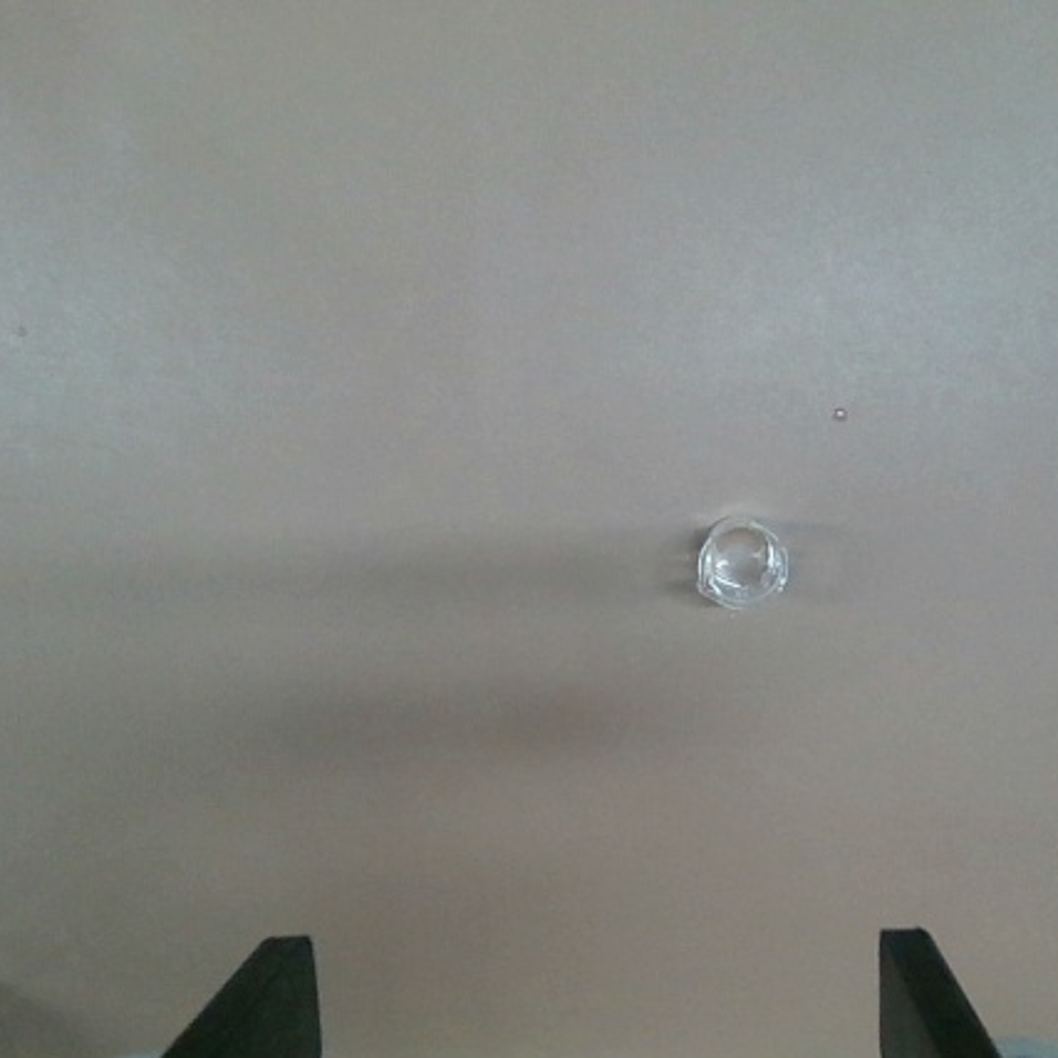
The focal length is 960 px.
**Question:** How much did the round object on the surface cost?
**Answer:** Can't tell from the photo.

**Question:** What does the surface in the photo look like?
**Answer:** It is a plain, smooth, greyish-beige surface with soft shadows and a slight sheen.

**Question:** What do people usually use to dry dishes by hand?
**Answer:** A dish towel.

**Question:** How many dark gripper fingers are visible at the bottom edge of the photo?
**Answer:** Two dark gripper fingers are visible.

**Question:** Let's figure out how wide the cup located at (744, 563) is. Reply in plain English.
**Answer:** A gripper closing on the cup located at (744, 563) needs an opening of about 5.7 cm.

